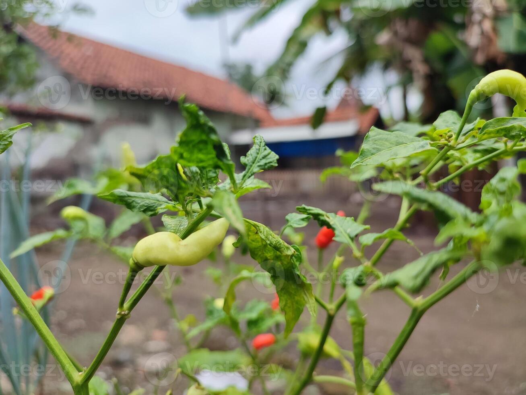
### How wide is the red chili pepper near (326, 234), for grasping purposes? Answer in a sentence.
My estimate is 1 centimetre.

### How far does the red chili pepper near (326, 234) lie from the point of view of this shot? Answer in a sentence.
I'd say 36 centimetres.

### Does the unripe pale green chili near (178, 246) measure wider than 3 centimetres across? Return a boolean.
False

